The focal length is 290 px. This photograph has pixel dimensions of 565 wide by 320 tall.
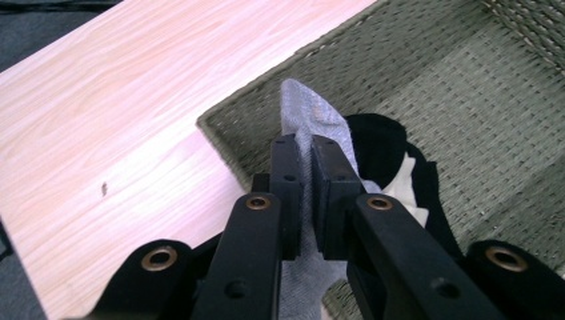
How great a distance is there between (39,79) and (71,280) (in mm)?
258

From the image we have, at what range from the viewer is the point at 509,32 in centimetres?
35.9

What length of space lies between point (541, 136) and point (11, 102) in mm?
637

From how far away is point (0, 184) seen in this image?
1.103 ft

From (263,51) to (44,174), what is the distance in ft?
0.987

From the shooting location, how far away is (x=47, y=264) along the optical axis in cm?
31.1

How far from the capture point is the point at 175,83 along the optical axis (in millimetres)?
363

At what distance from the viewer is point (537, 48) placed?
34.6cm

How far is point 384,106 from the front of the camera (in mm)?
339

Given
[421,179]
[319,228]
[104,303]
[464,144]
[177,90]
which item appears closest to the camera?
[104,303]

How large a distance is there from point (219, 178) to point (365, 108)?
18.8 centimetres

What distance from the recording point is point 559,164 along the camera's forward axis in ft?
1.027

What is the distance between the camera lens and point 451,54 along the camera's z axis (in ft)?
1.161

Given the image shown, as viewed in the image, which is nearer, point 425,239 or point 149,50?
point 425,239

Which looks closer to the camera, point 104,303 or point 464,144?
point 104,303

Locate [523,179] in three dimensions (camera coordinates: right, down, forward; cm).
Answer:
(26.0, 2.1, 31.1)

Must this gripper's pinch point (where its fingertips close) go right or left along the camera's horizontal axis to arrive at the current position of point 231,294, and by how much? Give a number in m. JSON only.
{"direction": "left", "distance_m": 0.019}

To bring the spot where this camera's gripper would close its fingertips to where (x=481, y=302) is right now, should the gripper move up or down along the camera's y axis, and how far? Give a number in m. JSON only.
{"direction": "down", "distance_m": 0.016}

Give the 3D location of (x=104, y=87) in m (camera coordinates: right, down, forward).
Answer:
(-0.226, -0.093, 0.365)

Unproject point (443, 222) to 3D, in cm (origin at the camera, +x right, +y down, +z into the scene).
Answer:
(15.7, 6.1, 28.2)

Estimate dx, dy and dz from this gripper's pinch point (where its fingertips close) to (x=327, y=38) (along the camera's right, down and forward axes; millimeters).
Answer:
(27, -107, 121)

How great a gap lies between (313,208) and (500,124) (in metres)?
0.333

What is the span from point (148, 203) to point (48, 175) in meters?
0.129

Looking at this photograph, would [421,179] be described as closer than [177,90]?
Yes

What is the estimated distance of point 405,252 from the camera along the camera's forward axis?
59 mm

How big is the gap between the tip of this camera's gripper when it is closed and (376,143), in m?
0.200

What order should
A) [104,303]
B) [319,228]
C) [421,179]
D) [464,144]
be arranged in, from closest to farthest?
1. [104,303]
2. [319,228]
3. [421,179]
4. [464,144]
